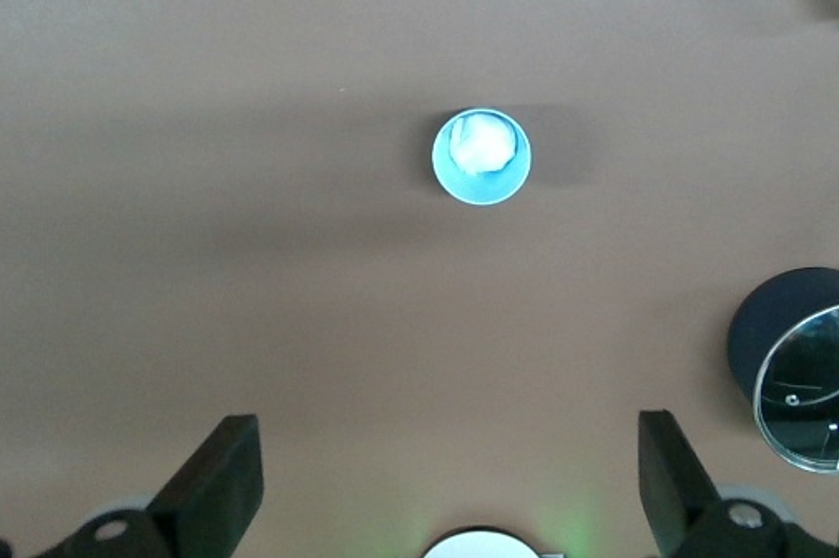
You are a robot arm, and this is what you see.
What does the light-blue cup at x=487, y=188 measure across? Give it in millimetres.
83 mm
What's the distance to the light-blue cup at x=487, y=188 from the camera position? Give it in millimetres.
538 mm
